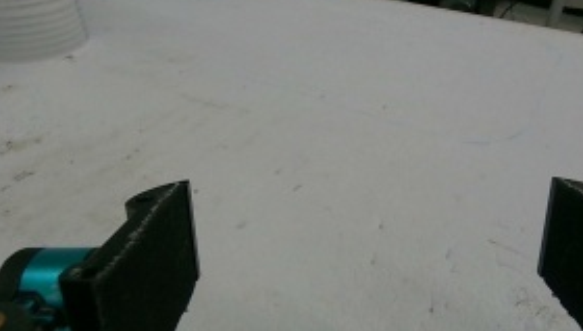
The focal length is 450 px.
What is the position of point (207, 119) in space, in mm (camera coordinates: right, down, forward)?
(-46, -25, 254)

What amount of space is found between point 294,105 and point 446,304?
15.2 centimetres

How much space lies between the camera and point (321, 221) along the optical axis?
0.184 m

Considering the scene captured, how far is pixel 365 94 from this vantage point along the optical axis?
27.3cm

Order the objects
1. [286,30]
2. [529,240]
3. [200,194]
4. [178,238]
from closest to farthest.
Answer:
[178,238] < [529,240] < [200,194] < [286,30]

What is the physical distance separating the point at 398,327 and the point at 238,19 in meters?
0.317

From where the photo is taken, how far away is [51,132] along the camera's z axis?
0.817 feet

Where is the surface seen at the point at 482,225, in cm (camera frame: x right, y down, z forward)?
(7.7, 2.4, 17.7)

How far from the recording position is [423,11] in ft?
1.311

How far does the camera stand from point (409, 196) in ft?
0.638

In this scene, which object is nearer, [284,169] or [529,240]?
[529,240]

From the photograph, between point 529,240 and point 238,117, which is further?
point 238,117

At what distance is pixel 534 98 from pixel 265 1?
10.56 inches

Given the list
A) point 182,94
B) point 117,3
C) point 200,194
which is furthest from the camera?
point 117,3

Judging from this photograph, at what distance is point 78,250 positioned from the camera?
0.079m

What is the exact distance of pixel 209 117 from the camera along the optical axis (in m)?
0.256

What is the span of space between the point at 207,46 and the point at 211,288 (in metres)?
0.230

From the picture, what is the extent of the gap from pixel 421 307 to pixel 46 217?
0.154 m

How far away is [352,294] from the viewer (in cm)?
15.3

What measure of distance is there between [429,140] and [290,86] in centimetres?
9.7

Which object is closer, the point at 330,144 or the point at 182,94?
the point at 330,144

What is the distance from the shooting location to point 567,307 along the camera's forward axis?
0.088 metres

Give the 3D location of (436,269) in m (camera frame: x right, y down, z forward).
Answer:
(0.053, 0.038, 0.161)
